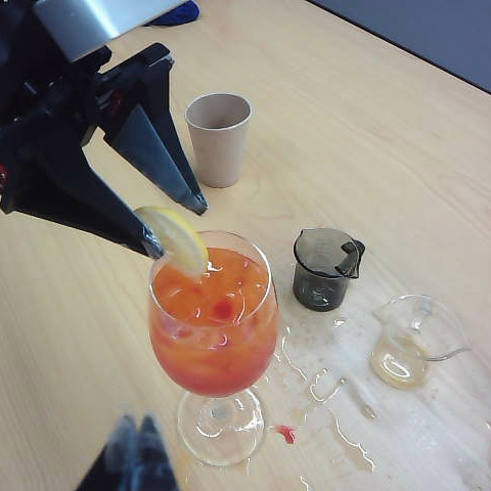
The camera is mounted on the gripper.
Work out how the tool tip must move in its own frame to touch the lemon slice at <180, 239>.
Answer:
right 0.005 m, down 0.046 m, forward 0.150 m
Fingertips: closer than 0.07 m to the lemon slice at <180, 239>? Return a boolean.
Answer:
false
